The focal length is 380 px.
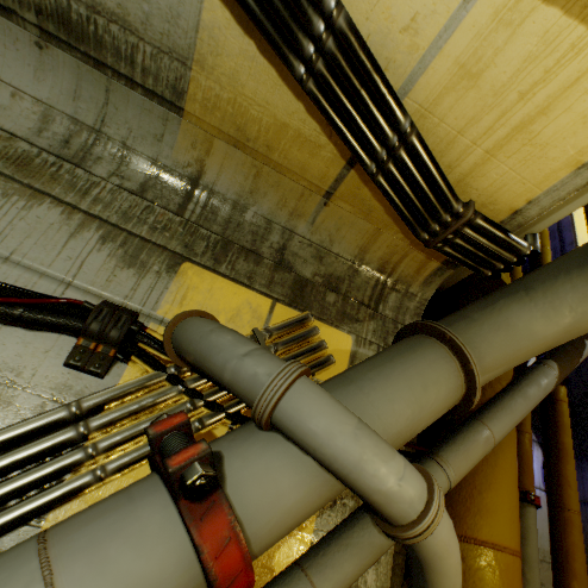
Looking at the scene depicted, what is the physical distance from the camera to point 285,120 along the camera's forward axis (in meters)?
2.33

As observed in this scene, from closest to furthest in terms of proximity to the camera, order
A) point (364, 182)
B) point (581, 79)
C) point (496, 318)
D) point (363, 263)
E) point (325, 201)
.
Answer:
point (581, 79), point (496, 318), point (364, 182), point (325, 201), point (363, 263)

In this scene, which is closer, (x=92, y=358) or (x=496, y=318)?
(x=92, y=358)

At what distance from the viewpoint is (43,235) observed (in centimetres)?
231

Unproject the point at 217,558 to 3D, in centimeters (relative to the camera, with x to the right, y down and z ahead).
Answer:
(-25, 88, 126)

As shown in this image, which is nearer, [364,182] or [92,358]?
[92,358]

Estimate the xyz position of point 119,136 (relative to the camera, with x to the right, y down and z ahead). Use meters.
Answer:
(-1.12, -1.02, 2.64)

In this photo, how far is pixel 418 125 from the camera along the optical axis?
210cm

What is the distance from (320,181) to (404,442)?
174 cm

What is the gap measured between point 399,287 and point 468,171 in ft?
3.60

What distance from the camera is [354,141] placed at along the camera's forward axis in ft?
7.16

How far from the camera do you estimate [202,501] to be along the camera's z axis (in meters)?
1.32

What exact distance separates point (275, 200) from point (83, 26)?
1.39 meters

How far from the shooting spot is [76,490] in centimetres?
179

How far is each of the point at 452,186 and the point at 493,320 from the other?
88cm

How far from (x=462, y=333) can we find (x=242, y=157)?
6.02ft

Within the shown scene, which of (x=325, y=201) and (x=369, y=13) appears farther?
(x=325, y=201)

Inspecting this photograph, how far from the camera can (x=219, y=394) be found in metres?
2.20

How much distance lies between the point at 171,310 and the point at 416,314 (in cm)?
191

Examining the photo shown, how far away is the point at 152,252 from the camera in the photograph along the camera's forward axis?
2510 millimetres

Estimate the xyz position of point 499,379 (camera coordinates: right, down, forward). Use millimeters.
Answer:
(1633, 675, 2857)

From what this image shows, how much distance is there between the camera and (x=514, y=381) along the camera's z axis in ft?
9.35

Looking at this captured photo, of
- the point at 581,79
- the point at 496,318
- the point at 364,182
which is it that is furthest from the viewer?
the point at 364,182
